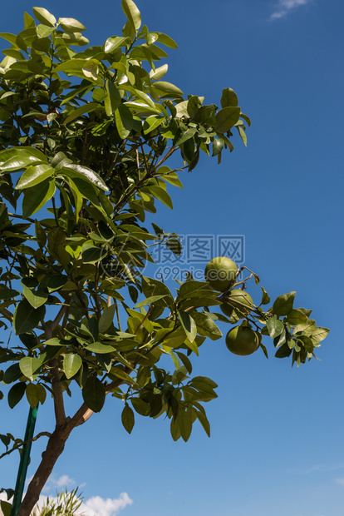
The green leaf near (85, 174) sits 4 feet from the camera.
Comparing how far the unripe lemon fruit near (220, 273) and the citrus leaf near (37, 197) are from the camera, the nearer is the citrus leaf.
